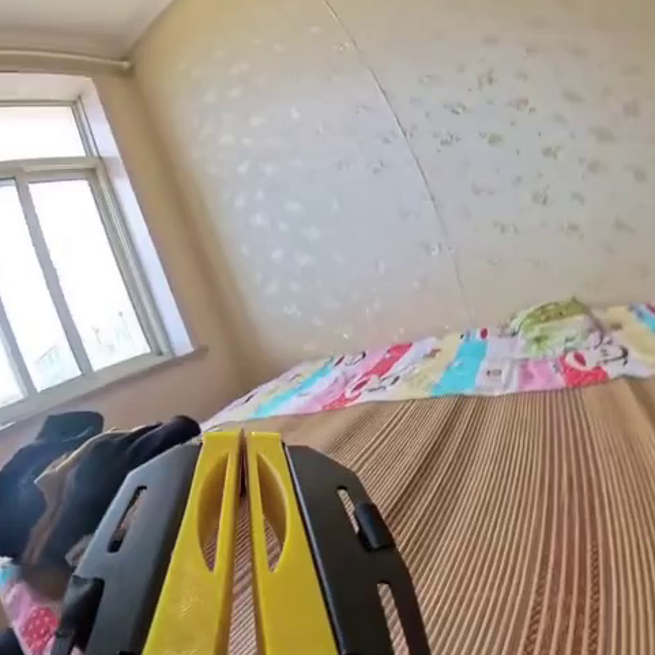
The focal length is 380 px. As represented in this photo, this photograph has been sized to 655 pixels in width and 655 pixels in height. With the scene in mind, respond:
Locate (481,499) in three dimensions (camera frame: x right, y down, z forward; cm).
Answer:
(19.5, 19.1, 42.2)

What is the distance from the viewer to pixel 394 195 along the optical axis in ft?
5.047

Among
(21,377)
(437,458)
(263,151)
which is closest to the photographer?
(437,458)

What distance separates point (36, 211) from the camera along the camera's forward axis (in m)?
1.539

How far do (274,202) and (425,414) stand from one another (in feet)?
4.397

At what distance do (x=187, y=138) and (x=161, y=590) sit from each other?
7.605 feet

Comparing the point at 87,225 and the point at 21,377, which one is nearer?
the point at 21,377

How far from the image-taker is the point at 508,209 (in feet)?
4.487

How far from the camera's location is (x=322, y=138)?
163.4cm

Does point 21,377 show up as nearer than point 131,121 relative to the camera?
Yes

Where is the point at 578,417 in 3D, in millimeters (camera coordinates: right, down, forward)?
(416, 113, 564)

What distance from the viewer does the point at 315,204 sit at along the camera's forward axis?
1.690 m

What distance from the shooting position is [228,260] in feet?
6.448

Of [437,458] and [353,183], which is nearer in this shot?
[437,458]

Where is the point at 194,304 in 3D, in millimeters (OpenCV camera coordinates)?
(-674, -140, 1926)

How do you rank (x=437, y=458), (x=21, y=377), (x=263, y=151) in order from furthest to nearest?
(x=263, y=151), (x=21, y=377), (x=437, y=458)

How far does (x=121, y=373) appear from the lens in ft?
5.136

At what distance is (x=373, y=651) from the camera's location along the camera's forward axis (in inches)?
2.00

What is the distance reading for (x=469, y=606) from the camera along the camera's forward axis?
25.5cm

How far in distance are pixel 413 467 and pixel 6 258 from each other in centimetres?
185.0

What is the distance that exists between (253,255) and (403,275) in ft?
2.420

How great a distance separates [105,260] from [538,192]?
6.376 ft

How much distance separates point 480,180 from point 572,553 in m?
1.381
